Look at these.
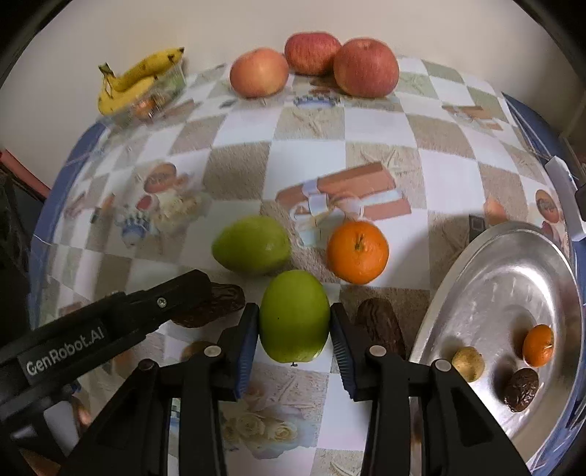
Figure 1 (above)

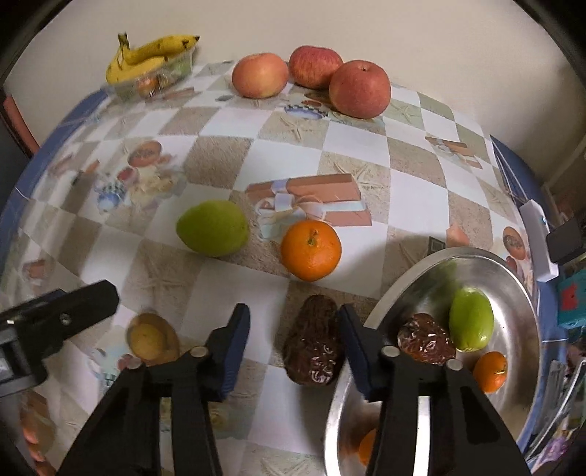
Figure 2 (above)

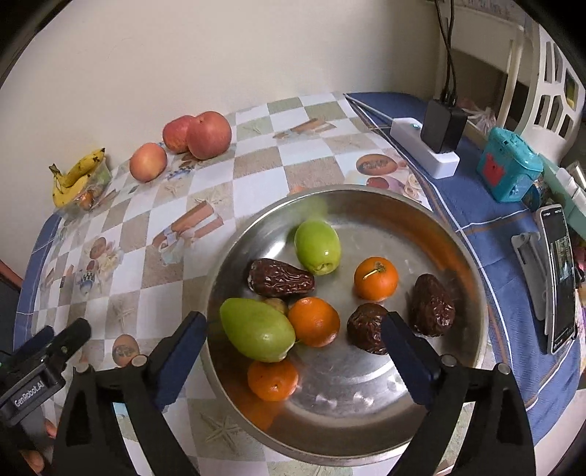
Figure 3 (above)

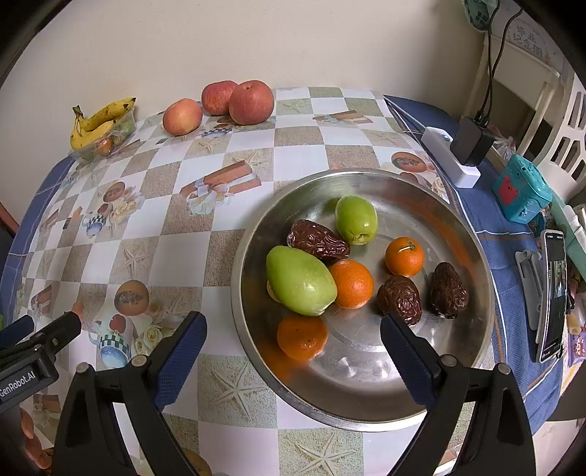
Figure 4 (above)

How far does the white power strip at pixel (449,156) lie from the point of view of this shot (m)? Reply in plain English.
About 0.246 metres.
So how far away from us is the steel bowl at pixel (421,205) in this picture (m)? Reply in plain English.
Estimated at 0.207 metres.
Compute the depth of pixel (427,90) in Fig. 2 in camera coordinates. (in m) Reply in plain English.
Roughly 0.270 metres.
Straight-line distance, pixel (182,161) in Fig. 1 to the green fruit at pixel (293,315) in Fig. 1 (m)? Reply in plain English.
They're about 0.206 metres apart.
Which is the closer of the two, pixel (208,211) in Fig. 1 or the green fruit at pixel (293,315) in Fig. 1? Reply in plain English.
The green fruit at pixel (293,315) in Fig. 1 is the nearer one.
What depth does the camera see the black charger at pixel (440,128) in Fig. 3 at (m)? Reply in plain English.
Roughly 0.197 metres from the viewpoint.
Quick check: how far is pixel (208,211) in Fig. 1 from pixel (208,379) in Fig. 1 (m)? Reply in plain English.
Somewhere around 0.151 metres.
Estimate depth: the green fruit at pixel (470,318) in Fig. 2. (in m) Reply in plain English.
Approximately 0.115 metres.
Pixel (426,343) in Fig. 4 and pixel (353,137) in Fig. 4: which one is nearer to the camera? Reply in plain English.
Pixel (426,343) in Fig. 4 is nearer the lens.
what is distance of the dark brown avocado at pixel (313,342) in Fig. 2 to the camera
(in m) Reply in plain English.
Roughly 0.114 metres.
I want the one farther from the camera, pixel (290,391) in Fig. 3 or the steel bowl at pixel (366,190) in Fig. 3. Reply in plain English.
The more distant is the steel bowl at pixel (366,190) in Fig. 3.
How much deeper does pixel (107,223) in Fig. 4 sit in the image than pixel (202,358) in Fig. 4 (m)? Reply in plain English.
Something like 0.078 metres.
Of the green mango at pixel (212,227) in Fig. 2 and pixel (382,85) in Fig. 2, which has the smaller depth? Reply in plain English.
The green mango at pixel (212,227) in Fig. 2 sits closer.
